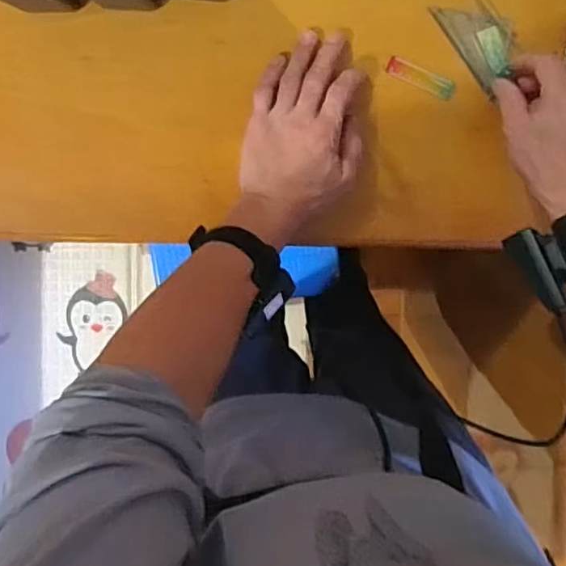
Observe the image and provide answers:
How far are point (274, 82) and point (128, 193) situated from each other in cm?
18.3

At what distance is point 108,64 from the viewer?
20.22 inches

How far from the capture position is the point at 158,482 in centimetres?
29.8

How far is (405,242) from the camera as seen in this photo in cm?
59.9

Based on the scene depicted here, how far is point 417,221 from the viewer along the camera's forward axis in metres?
0.59

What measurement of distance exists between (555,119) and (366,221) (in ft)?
0.63

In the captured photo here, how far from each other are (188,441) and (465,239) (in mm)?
379

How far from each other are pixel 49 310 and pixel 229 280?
1052mm

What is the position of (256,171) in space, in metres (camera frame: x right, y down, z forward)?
(-0.025, -0.106, 0.524)

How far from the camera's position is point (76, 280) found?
4.444 ft

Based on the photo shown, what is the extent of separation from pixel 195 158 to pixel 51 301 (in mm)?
957

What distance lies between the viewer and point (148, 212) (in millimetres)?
562

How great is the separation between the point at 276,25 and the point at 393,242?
0.25 m

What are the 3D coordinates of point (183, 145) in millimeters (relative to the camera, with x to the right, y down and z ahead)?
(-99, -136, 540)

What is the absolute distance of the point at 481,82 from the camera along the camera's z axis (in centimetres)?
54.3

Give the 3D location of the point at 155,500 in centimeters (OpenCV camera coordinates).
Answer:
(-6.2, 9.8, 29.7)

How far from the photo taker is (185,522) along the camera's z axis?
314 millimetres

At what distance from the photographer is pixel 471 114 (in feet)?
1.83
